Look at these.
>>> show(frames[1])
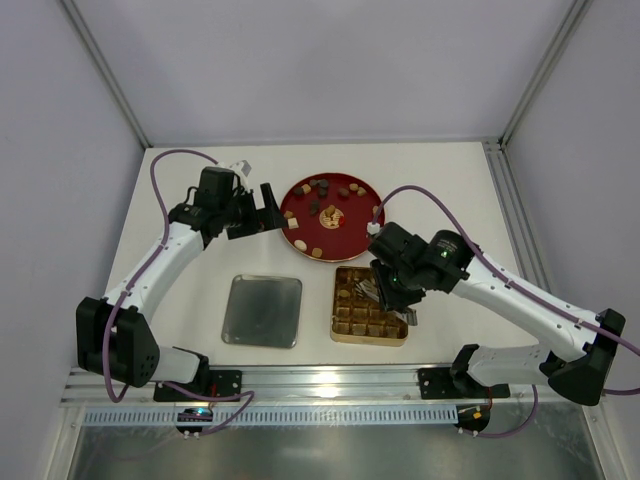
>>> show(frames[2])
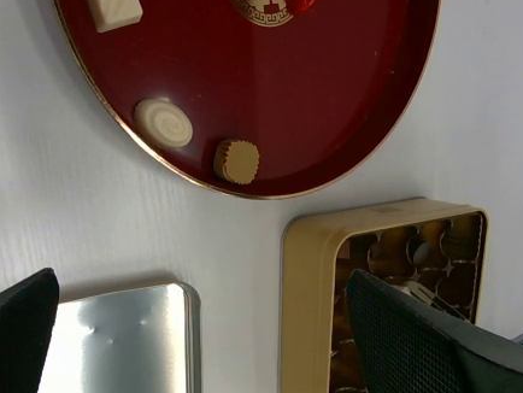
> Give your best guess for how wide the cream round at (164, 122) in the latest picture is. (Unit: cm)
3.4 cm
